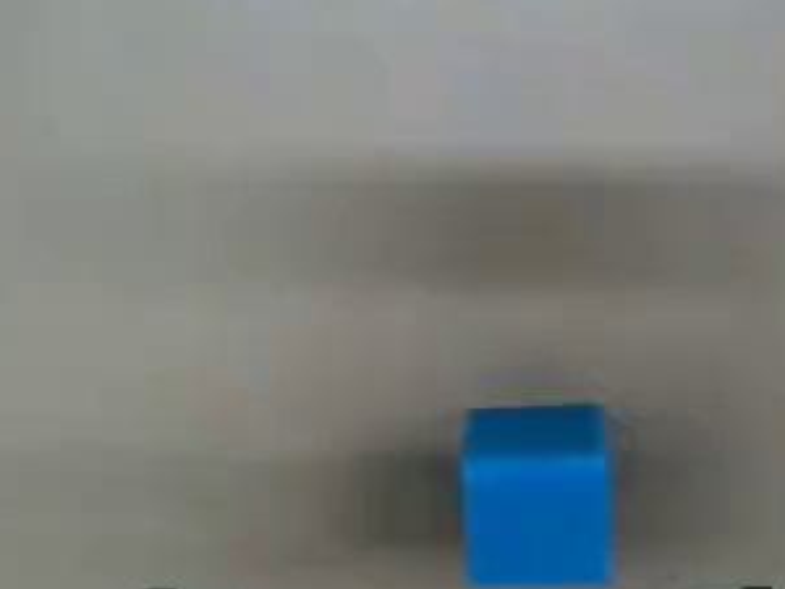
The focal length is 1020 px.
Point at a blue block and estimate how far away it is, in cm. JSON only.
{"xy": [535, 493], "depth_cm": 23.8}
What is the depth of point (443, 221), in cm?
26.2
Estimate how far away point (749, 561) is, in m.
0.285
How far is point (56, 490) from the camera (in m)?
0.280
